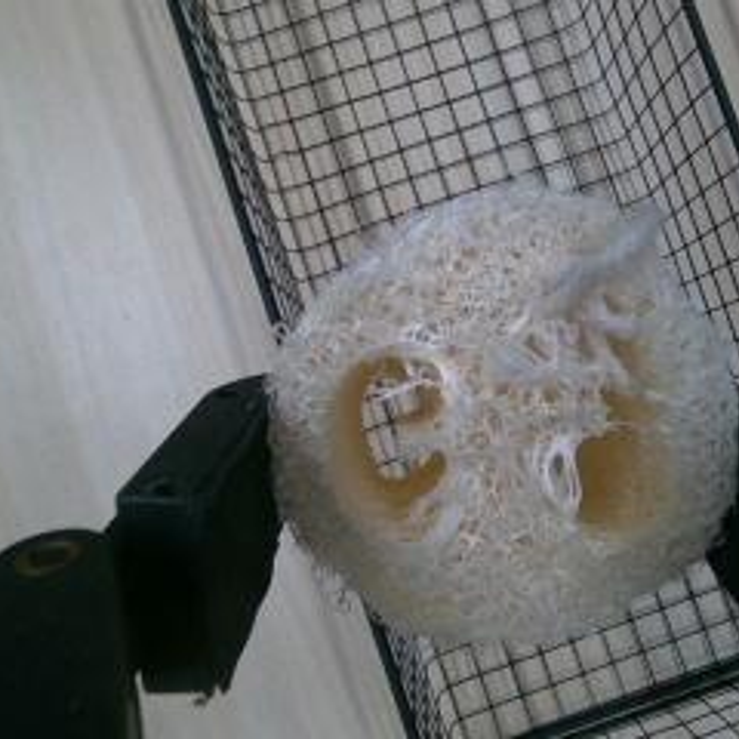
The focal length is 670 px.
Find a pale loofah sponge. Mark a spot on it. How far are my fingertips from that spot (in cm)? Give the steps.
Where the fingertips would meet: pixel (473, 408), depth ~ 11.2 cm
Pale loofah sponge: pixel (515, 315), depth ~ 7.1 cm
Forward = object depth - fingertip depth = 7.1 - 11.2 = -4.1 cm
Right of the fingertips ~ 0.1 cm
Down from the fingertips ~ -1.2 cm
Distance = sqrt(forward**2 + right**2 + down**2) = sqrt((-4.1)**2 + 0.1**2 + (-1.2)**2) = 4.3 cm
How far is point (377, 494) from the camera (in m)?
0.080
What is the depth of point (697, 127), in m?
0.274
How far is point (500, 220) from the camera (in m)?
0.071
